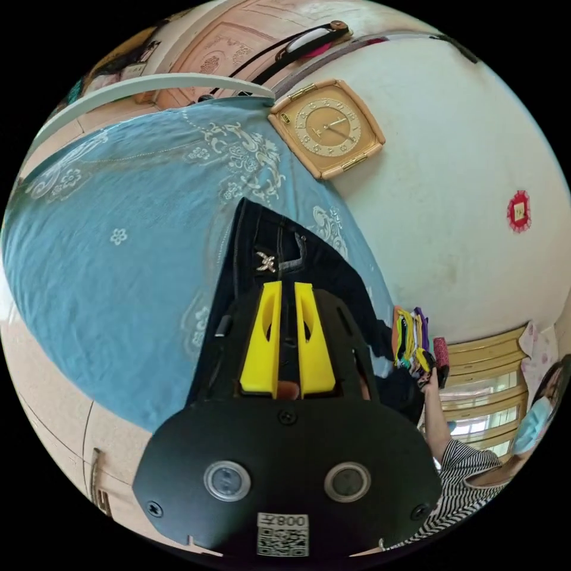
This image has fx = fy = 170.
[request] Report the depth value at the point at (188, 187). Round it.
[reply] 31 centimeters.
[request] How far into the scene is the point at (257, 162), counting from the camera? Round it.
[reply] 50 centimeters.
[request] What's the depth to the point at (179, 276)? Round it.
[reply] 28 centimeters.
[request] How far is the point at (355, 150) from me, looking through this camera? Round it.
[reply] 69 centimeters.
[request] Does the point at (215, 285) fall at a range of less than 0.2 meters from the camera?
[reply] No.
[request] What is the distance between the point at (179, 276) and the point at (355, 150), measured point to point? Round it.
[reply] 104 centimeters.
